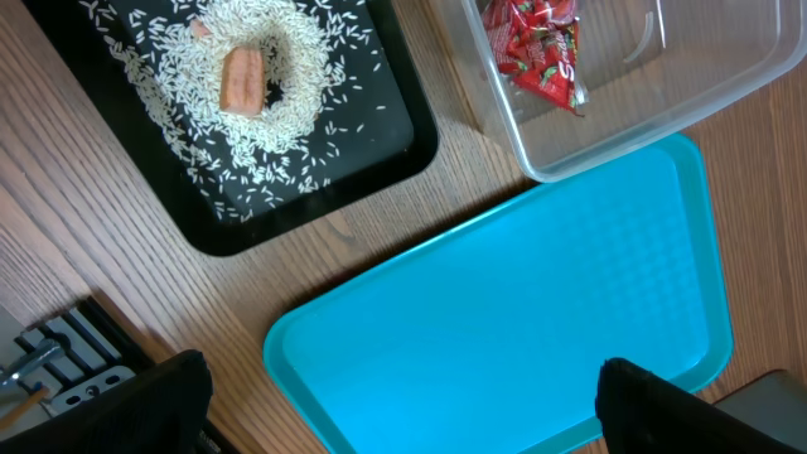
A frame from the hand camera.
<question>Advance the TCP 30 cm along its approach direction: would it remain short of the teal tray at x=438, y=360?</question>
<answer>no</answer>
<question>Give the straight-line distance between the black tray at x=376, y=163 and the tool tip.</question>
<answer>About 236 mm.</answer>
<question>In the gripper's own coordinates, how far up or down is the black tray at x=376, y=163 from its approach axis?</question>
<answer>Move the gripper 22 mm down.</answer>
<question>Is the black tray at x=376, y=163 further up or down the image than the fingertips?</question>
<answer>In the image, the black tray at x=376, y=163 appears further up.</answer>
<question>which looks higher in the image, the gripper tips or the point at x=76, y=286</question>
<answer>In the image, the point at x=76, y=286 appears higher than the gripper tips.</answer>
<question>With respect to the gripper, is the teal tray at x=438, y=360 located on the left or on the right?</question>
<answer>Hmm, right.</answer>
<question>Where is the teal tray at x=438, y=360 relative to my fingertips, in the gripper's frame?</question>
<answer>The gripper should go 31 mm right, 212 mm down and 225 mm forward.</answer>
